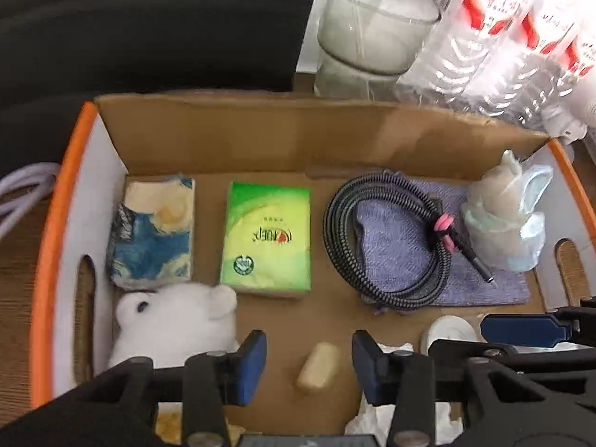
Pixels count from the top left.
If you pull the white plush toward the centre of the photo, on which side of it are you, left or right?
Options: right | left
right
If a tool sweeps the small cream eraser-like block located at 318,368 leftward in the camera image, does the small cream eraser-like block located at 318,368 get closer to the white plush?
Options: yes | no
yes
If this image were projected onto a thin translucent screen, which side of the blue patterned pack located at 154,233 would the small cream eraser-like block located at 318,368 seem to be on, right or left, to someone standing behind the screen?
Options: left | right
left
